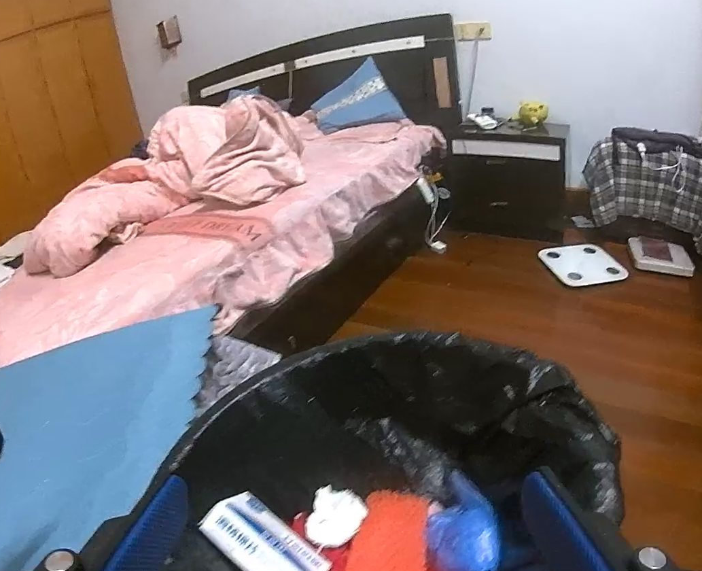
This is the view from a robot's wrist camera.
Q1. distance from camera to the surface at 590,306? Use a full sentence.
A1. The surface at 590,306 lies at roughly 122.8cm from the camera.

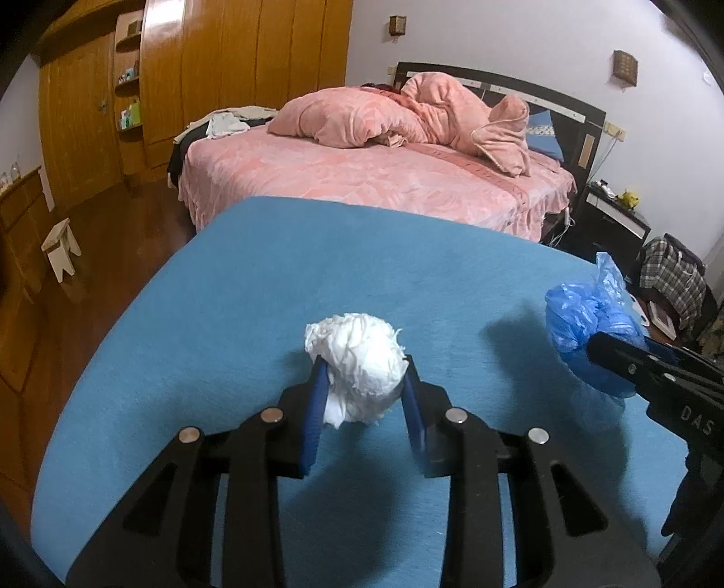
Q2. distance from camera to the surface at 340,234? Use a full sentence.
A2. The surface at 340,234 lies at roughly 28.6cm from the camera.

